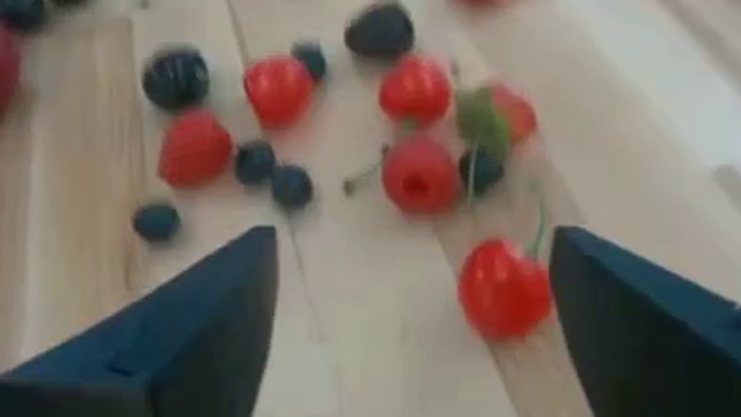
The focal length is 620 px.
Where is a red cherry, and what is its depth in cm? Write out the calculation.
Position in the image: (279, 84)
Opposite edges: (265, 60), (295, 119)
Apparent size = √((295 - 265)² + (119 - 60)²) = 66 px
Actual size ≈ 2.4 cm
Distance = focal length × actual size / apparent size = 620 × 2.4 / 66 = 22.5 cm
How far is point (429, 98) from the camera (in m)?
0.210
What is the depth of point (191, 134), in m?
0.206
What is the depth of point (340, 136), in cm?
22.4
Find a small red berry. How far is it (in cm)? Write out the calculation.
Position in the image: (199, 147)
Opposite edges: (164, 179), (219, 124)
Apparent size = √((219 - 164)² + (179 - 124)²) = 78 px
Actual size ≈ 2.6 cm
Distance = focal length × actual size / apparent size = 620 × 2.6 / 78 = 20.7 cm
